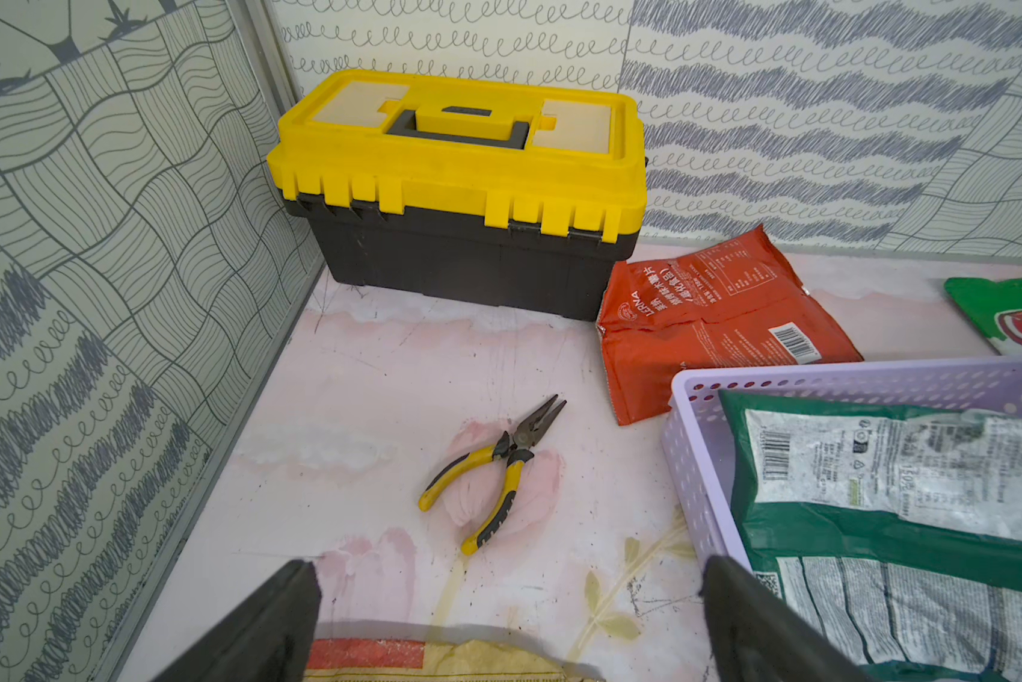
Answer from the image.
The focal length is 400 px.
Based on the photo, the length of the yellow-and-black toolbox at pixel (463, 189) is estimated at 13.6 inches.
